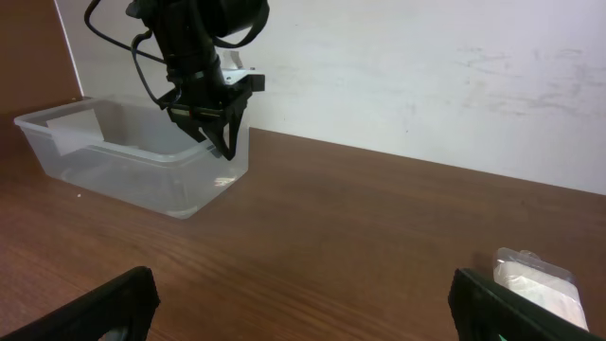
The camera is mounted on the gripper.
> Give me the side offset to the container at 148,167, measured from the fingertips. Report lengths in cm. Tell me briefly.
19.2 cm to the left, more or less.
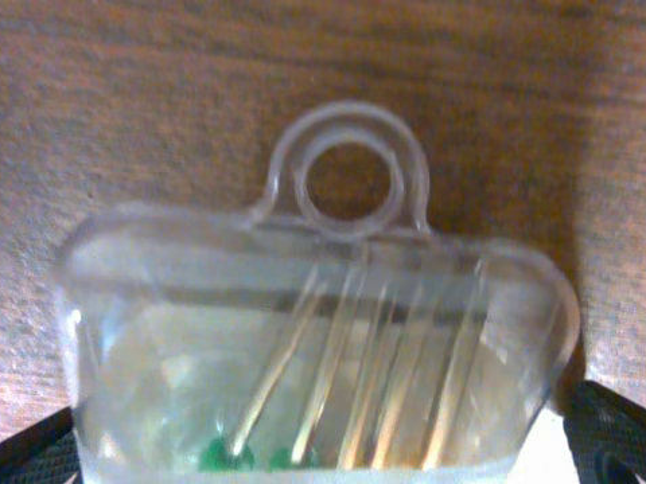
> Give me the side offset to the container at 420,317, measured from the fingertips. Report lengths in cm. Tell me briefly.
1.3 cm to the right, more or less.
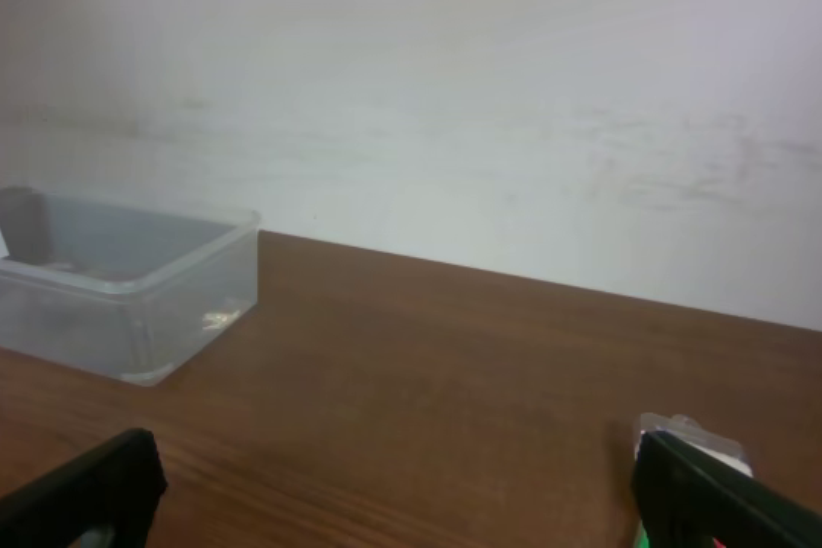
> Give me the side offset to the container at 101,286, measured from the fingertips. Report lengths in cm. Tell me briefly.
21.5 cm to the left, more or less.
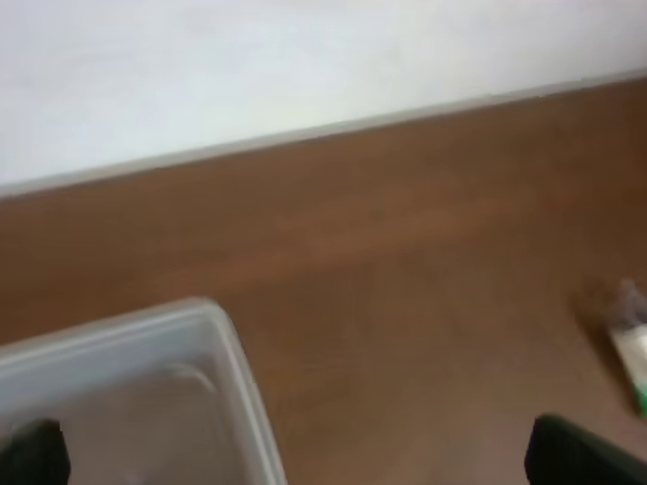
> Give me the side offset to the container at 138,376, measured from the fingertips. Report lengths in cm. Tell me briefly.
13.4 cm to the left, more or less.
